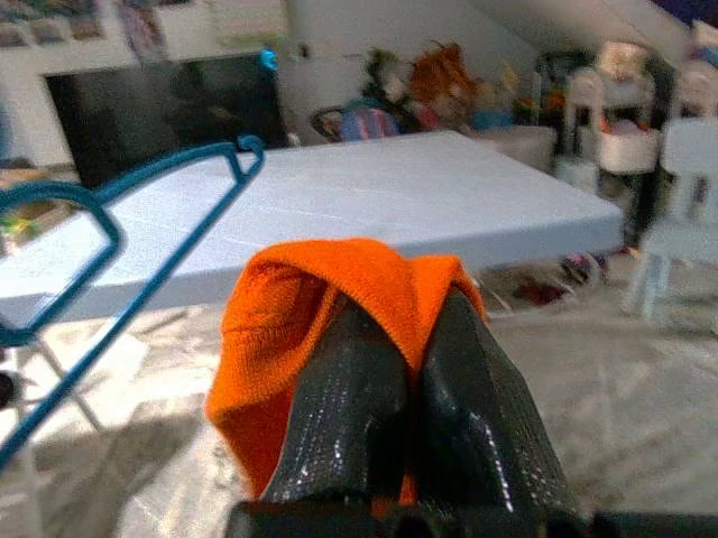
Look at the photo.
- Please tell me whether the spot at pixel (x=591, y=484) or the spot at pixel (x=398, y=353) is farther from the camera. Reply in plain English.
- I'd go with the spot at pixel (x=591, y=484).
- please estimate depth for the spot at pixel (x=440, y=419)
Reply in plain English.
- Roughly 0.060 meters.
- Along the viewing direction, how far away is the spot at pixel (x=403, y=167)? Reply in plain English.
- 0.804 meters or so.
